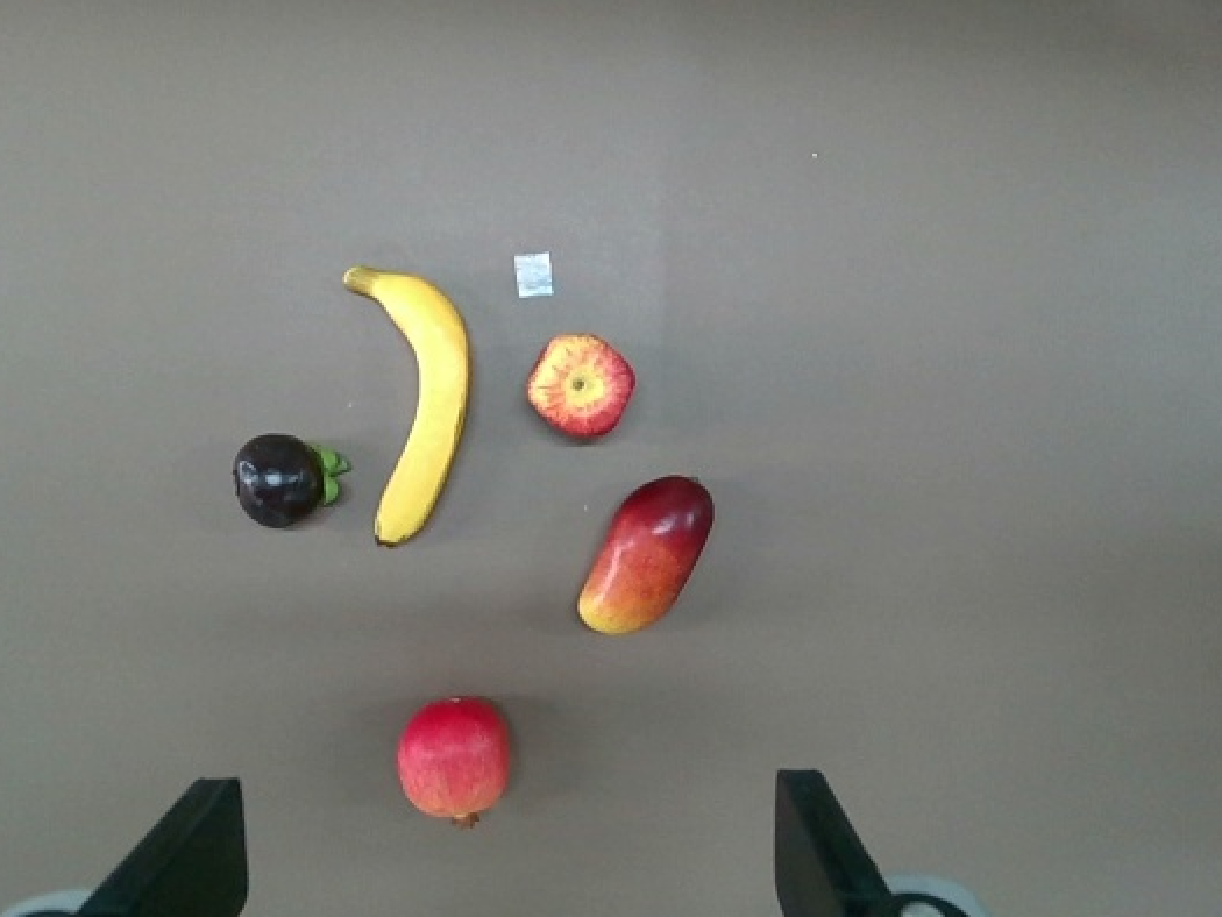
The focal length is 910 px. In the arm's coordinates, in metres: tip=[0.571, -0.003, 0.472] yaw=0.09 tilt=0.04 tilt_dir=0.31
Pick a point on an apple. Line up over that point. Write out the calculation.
Apple: pixel (578, 387)
Where the gripper would land: (532, 489)
Offset right in the picture ≈ 0.031 m
Offset up in the picture ≈ 0.072 m
Picture right, in the arm's axes = (cos(yaw), sin(yaw)) = (cos(0.09), sin(0.09)) = (0.996, 0.090)
Picture up, in the arm's axes = (-sin(yaw), cos(yaw)) = (-0.090, 0.996)
Move = offset right × picture right + offset up × picture up = 0.031 × (0.996, 0.090) + 0.072 × (-0.090, 0.996) = (0.024, 0.075) m
Goal = tip + move = (0.571, -0.003) + (0.024, 0.075) = (0.595, 0.072) m
Length of the move = √(0.024² + 0.075²) = 0.079 m
Lined up before the move (within 0.02 m)? 0.079 ≥ 0.02, so no
